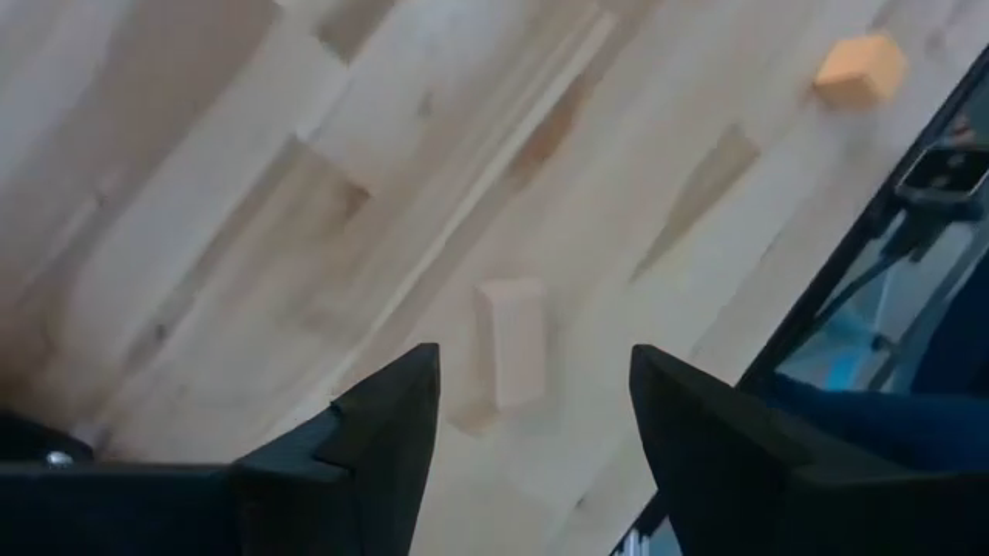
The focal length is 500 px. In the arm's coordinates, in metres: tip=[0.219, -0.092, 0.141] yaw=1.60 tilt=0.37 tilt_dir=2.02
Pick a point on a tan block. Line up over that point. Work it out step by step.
Tan block: at (515, 343)
Spot straight below the gripper: (416, 262)
Offset right in the picture ≈ 0.055 m
Offset up in the picture ≈ -0.050 m
Picture right, in the arm's axes = (cos(yaw), sin(yaw)) = (cos(1.60), sin(1.60)) = (-0.029, 1.000)
Picture up, in the arm's axes = (-sin(yaw), cos(yaw)) = (-1.000, -0.029)
Move = offset right · picture right + offset up · picture up = 0.055 · (-0.029, 1.000) + (-0.050) · (-1.000, -0.029) = (0.048, 0.056) m
Goal = tip + move = (0.219, -0.092) + (0.048, 0.056) = (0.267, -0.036) m
Distance to move = √(0.048² + 0.056²) = 0.074 m
Already lined up (within 0.02 m)? 0.074 ≥ 0.02, so no
